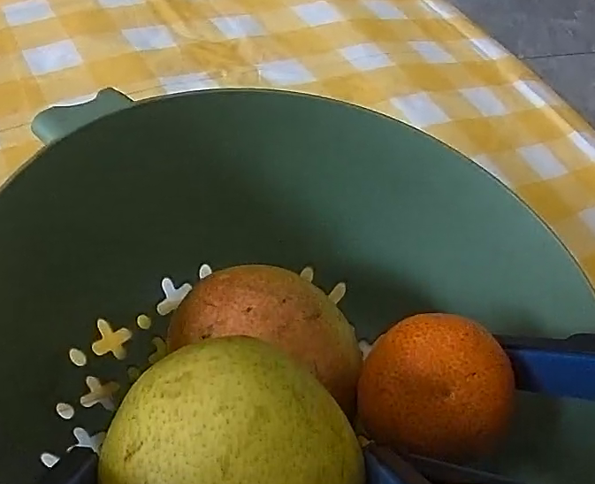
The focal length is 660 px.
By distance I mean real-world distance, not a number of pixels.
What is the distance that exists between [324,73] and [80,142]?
0.23 meters

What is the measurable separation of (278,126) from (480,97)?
0.770 feet

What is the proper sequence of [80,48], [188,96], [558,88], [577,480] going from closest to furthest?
[577,480]
[188,96]
[80,48]
[558,88]

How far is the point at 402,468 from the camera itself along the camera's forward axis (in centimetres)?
12.3

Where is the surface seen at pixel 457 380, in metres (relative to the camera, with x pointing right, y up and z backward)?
(0.045, -0.038, -0.176)

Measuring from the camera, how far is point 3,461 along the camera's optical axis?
0.15 metres

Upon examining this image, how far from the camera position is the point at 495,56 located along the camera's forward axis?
47.9 centimetres

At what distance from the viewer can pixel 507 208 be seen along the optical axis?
9.01 inches

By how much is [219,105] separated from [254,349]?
0.12 meters

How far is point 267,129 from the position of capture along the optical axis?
9.38 inches

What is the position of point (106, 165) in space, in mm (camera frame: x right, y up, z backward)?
(-61, 26, -208)

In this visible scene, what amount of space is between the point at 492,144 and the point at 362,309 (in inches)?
6.83

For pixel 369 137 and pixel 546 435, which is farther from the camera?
pixel 369 137

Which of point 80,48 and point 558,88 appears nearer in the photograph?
point 80,48

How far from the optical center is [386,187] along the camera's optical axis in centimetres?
24.9

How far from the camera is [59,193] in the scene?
0.634 feet

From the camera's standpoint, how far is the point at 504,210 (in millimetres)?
229

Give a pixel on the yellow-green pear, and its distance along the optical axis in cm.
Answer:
[229, 473], 11.3 cm

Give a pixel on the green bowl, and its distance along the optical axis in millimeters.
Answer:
(234, 174), 243 millimeters
